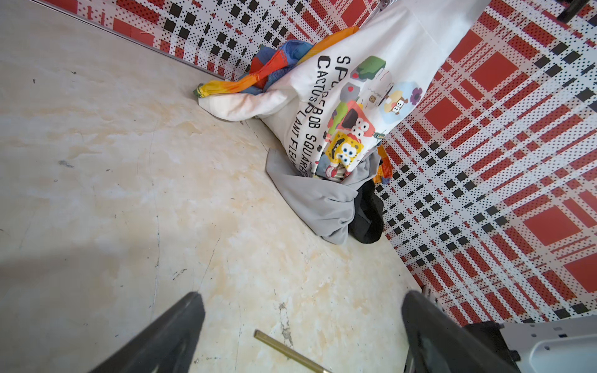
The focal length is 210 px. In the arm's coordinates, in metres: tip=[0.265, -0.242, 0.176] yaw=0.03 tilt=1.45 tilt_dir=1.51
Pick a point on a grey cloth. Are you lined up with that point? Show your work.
Grey cloth: pixel (316, 200)
Going straight down, the gripper lands: below the image
Gap right in the image ≈ 0.120 m
Gap up in the image ≈ 0.265 m
Image right, in the arm's axes = (cos(yaw), sin(yaw)) = (cos(0.03), sin(0.03)) = (1.000, 0.030)
Image up, in the arm's axes = (-sin(yaw), cos(yaw)) = (-0.030, 1.000)
Move = gap right * image right + gap up * image up = 0.120 * (1.000, 0.030) + 0.265 * (-0.030, 1.000) = (0.112, 0.269) m
Target = tip + move = (0.265, -0.242) + (0.112, 0.269) = (0.377, 0.027) m
Length of the move = sqrt(0.112^2 + 0.269^2) = 0.291 m
Lined up (within 0.02 m)? 0.291 >= 0.02, so no
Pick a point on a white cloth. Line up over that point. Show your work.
White cloth: pixel (342, 96)
Going straight down, the gripper lands: below the image
Gap right in the image ≈ 0.064 m
Gap up in the image ≈ 0.362 m
Image right, in the arm's axes = (cos(yaw), sin(yaw)) = (cos(0.03), sin(0.03)) = (1.000, 0.030)
Image up, in the arm's axes = (-sin(yaw), cos(yaw)) = (-0.030, 1.000)
Move = gap right * image right + gap up * image up = 0.064 * (1.000, 0.030) + 0.362 * (-0.030, 1.000) = (0.053, 0.364) m
Target = tip + move = (0.265, -0.242) + (0.053, 0.364) = (0.318, 0.122) m
Length of the move = sqrt(0.053^2 + 0.364^2) = 0.368 m
Lined up before the move (within 0.02 m)? 0.368 >= 0.02, so no
